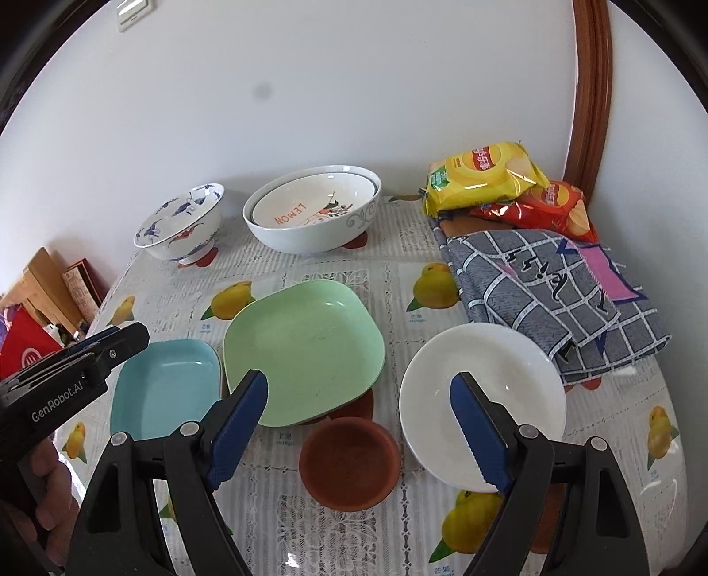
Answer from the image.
Comparing the brown dish located at <349, 461> and the green plate located at <305, 346>, the smaller distance from the camera belongs to the brown dish.
Depth-wise, of the surface at <516, 186> and the surface at <367, 524>, the nearer is the surface at <367, 524>.
In this image, the depth of the surface at <257, 350> is roughly 270 millimetres.
The picture puts the surface at <194, 501> at a depth of 43 millimetres.
The segment joining the surface at <433, 496> and the green plate located at <305, 346> has a length of 184 millimetres.
Between the surface at <299, 347> and the surface at <450, 375>, the more distant from the lens is the surface at <299, 347>.
